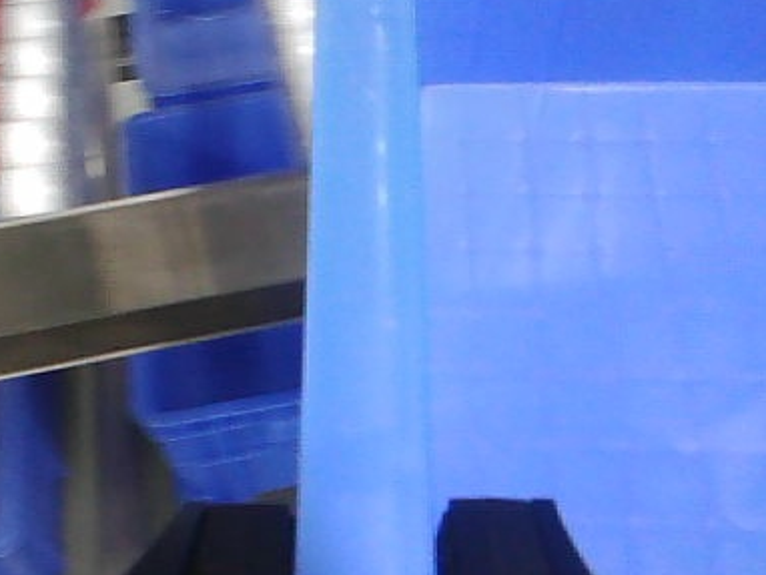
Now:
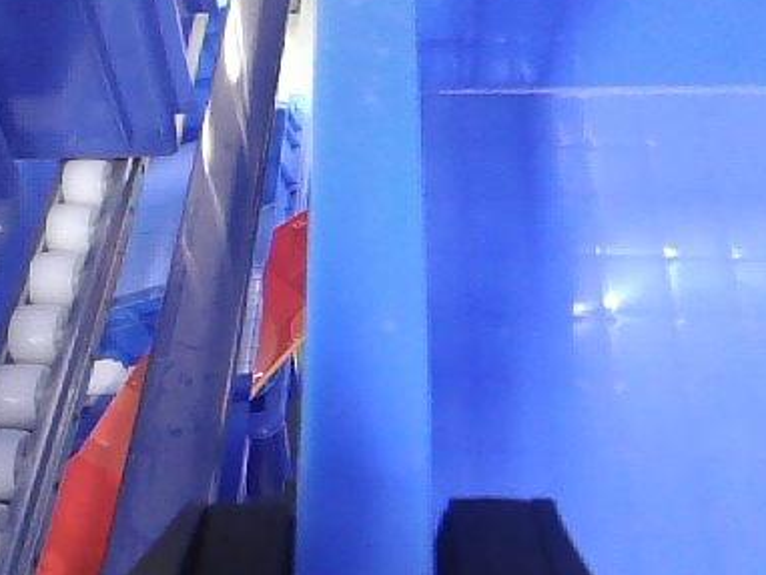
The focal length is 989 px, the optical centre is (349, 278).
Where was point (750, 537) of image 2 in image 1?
[714, 337]
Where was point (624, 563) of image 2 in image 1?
[602, 359]
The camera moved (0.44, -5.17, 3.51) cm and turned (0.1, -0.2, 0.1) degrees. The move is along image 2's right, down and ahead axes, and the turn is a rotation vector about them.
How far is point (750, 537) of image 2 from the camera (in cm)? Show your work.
In image 1: (714, 337)
Lens distortion: small
With the camera's turn undone = (714, 337) rotated by (-0.1, 0.2, -0.1) degrees = (718, 338)
Disparity in y = 338 - 537 = -199 px
Pixels from centre = 338 - 278 = 60 px
Depth = (focal length * move down - pixels from centre * move ahead) / disparity = (989 * (-5.17) - 60 * 3.51) / (-199) = (-5113.13 - 210.6) / (-199) = -5323.73 / (-199) = 26.8 cm
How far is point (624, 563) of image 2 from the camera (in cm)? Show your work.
In image 1: (602, 359)
Lens distortion: small
With the camera's turn undone = (602, 359) rotated by (-0.1, 0.2, -0.1) degrees = (606, 360)
Disparity in y = 360 - 563 = -203 px
Pixels from centre = 360 - 278 = 82 px
Depth = (focal length * move down - pixels from centre * move ahead) / disparity = (989 * (-5.17) - 82 * 3.51) / (-203) = (-5113.13 - 287.82) / (-203) = -5400.95 / (-203) = 26.6 cm
